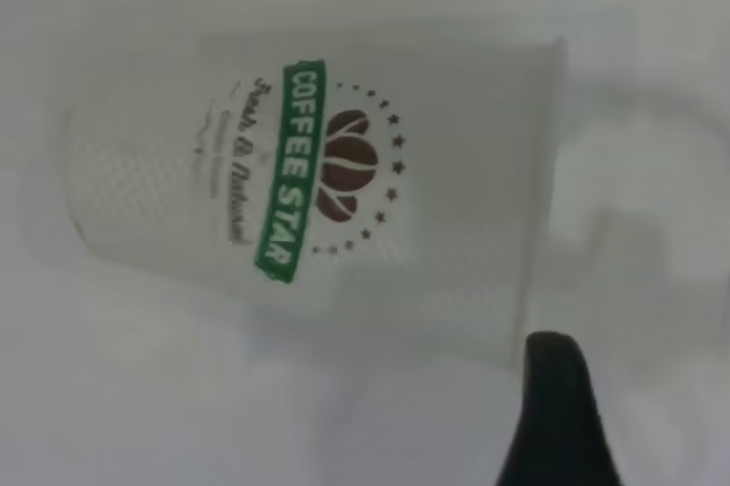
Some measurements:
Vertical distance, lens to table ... 0.269 m
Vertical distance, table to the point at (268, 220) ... 0.073 m
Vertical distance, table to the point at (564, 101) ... 0.000 m
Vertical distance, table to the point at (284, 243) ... 0.075 m
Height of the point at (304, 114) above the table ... 0.069 m
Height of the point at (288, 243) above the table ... 0.075 m
